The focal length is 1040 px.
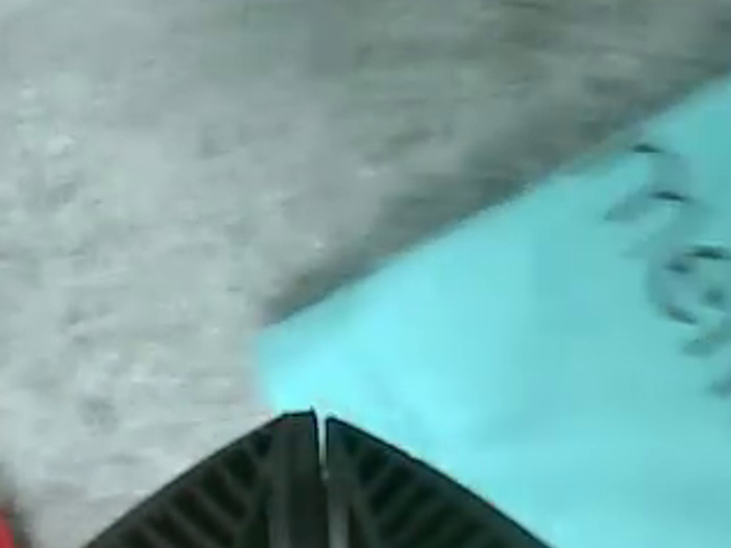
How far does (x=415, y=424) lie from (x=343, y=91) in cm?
5.9

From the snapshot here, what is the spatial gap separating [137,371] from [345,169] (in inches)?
2.09

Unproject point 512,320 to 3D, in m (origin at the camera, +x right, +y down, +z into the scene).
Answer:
(0.025, 0.008, 0.176)

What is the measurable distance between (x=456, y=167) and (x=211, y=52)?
4.5 centimetres

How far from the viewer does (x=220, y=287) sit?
184 mm

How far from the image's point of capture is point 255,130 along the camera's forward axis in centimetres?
17.7

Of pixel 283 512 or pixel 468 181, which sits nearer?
pixel 283 512

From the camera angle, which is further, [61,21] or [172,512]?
[61,21]

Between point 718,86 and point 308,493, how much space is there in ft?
0.314

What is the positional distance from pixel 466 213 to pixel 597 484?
52 millimetres

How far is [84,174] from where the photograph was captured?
18.1 cm

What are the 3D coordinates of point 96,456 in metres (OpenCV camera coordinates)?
(-0.050, 0.034, 0.194)

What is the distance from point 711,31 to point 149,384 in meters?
0.114

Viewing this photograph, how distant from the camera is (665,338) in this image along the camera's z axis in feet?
0.572

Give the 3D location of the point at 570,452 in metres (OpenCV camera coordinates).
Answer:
(0.035, 0.031, 0.180)

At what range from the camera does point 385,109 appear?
0.570 feet

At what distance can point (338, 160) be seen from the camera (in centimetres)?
17.6

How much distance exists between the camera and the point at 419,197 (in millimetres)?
177

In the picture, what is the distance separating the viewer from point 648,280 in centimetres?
17.3

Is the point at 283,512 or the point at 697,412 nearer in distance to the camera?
the point at 283,512

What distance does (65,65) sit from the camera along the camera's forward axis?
0.582ft
